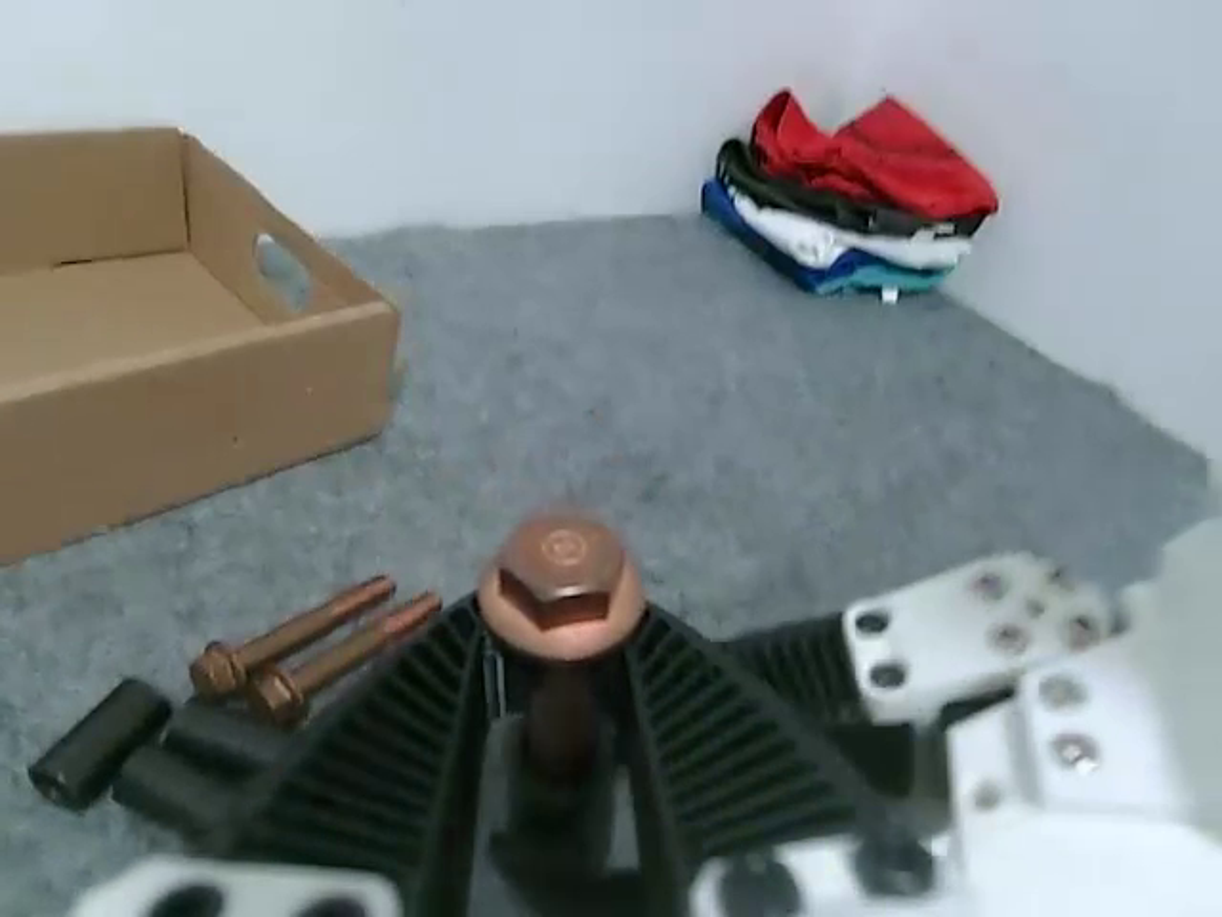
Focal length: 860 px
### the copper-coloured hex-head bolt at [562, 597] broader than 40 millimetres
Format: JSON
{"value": false}

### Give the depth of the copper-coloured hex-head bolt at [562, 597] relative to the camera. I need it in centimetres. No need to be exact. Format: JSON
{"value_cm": 11}

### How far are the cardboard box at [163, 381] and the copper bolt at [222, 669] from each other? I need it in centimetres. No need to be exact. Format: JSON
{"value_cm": 10}

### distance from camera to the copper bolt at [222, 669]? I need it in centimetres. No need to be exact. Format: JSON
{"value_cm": 26}

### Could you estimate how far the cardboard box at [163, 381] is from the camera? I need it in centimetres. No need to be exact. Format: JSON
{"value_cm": 29}

